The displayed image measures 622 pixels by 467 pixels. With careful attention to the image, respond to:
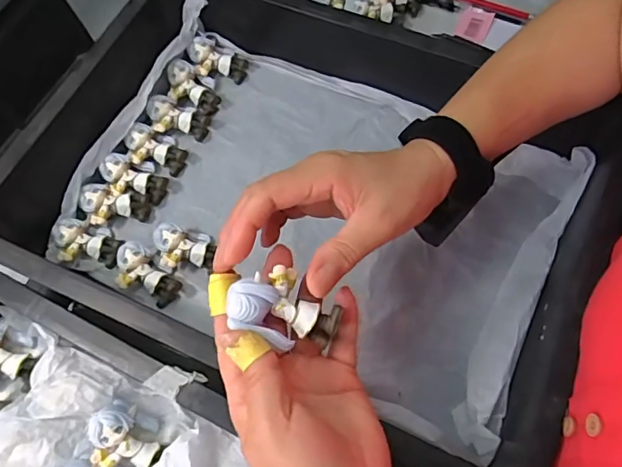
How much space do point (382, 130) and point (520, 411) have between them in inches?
10.81

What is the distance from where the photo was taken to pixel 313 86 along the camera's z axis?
1.676ft

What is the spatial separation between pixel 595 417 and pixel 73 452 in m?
0.337

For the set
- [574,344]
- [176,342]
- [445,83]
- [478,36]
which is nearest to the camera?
[574,344]

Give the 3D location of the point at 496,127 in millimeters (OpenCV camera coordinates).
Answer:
(120, -69, 322)

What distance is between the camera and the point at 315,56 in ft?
1.573

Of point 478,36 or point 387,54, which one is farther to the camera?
point 478,36

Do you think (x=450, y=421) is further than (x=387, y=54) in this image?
No

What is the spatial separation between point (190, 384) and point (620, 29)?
0.358m

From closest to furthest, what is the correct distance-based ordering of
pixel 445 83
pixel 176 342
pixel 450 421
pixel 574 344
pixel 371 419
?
pixel 371 419 < pixel 574 344 < pixel 176 342 < pixel 450 421 < pixel 445 83

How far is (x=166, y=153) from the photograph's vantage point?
0.491 metres

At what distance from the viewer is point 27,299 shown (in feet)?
1.201

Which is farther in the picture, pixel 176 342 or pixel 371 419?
pixel 176 342

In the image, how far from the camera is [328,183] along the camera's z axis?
0.932 feet

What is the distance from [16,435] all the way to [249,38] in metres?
0.388

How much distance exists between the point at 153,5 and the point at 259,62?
0.114 metres

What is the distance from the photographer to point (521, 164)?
43.9cm

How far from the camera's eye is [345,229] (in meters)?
0.286

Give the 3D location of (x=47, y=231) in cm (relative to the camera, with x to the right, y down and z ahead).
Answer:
(-22.5, -0.2, 45.5)

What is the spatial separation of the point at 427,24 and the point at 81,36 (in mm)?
359

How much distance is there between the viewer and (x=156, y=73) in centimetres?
49.0

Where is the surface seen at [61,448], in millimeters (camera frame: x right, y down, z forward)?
(-172, 149, 367)

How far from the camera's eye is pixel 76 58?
0.551 m
